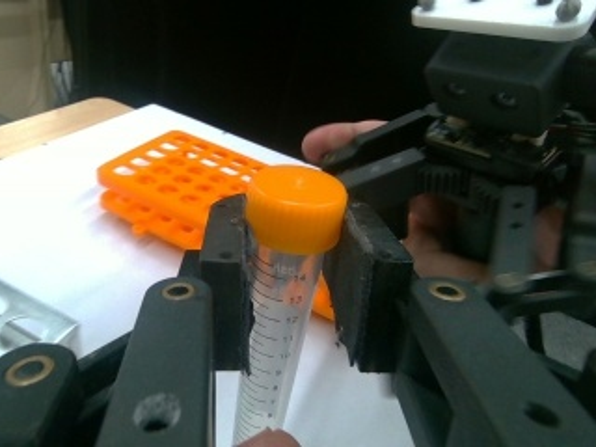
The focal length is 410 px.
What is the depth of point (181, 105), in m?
1.361
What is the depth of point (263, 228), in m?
0.092
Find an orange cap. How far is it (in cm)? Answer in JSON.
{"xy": [297, 198], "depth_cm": 9.1}
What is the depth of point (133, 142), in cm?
49.0
